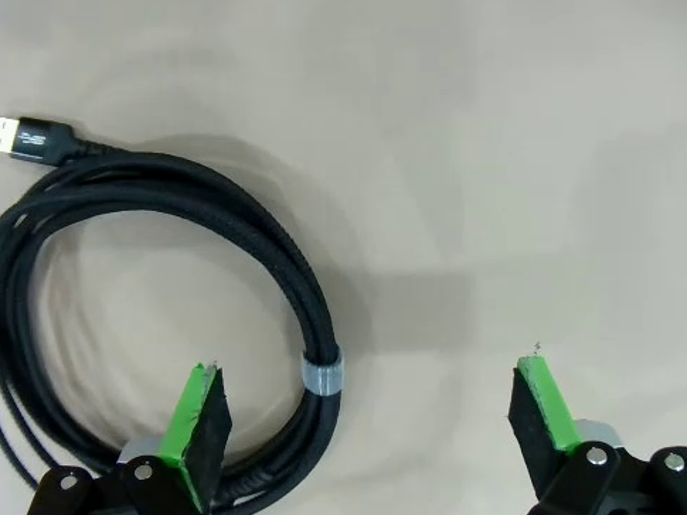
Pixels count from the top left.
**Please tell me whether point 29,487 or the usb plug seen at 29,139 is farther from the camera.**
point 29,487

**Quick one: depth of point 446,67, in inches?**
5.7 inches

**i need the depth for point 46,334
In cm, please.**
17.3 centimeters

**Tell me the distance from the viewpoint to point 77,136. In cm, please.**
15.0 centimeters

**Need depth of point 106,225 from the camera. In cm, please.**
16.0 centimeters

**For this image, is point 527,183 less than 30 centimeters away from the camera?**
yes

